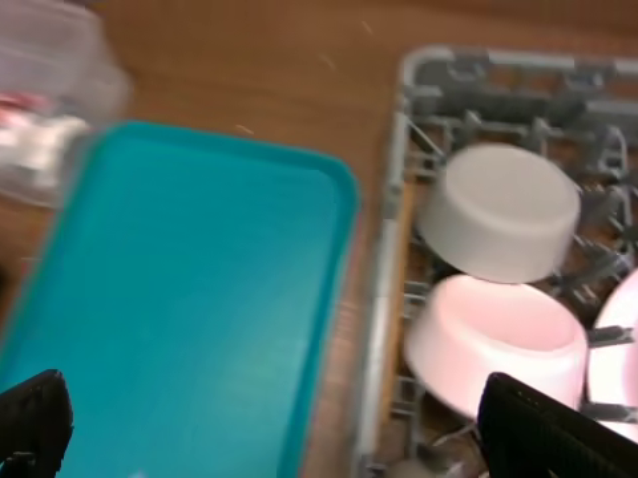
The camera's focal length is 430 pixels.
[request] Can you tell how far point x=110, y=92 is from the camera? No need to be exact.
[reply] 46 cm or so.
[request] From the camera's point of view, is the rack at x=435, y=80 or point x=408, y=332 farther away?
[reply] The rack at x=435, y=80 is farther.
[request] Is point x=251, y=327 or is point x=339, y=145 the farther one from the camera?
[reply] Probably point x=339, y=145.
